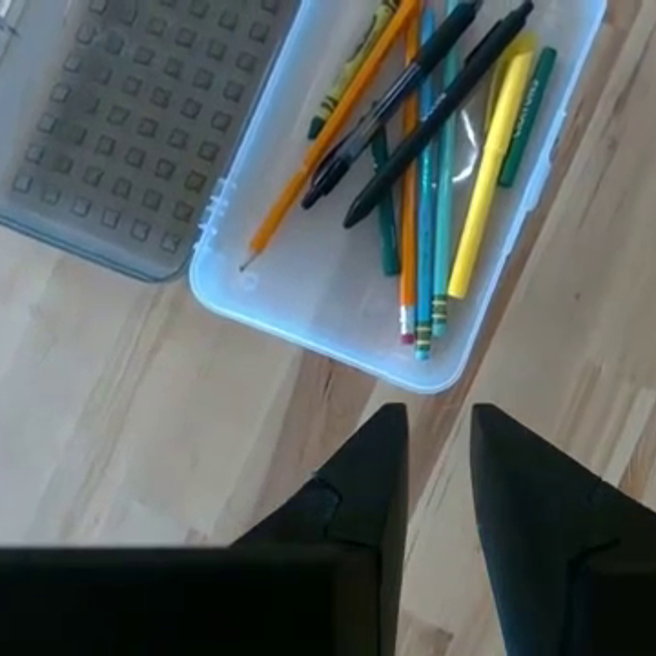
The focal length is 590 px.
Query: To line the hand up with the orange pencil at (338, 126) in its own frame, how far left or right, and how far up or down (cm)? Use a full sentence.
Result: It's 3.9 centimetres left and 5.2 centimetres up in the gripper's frame.
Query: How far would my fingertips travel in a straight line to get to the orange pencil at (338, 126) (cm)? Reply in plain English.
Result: Straight-line range from the fingertips to the orange pencil at (338, 126): 23.1 centimetres.
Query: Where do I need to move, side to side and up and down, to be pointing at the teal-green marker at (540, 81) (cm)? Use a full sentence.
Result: In the wrist camera view, aligning the jaws with the teal-green marker at (540, 81) takes a move of 6.4 centimetres right and 7.4 centimetres up.
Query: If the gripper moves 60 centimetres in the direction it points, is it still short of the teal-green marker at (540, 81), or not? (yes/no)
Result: No.
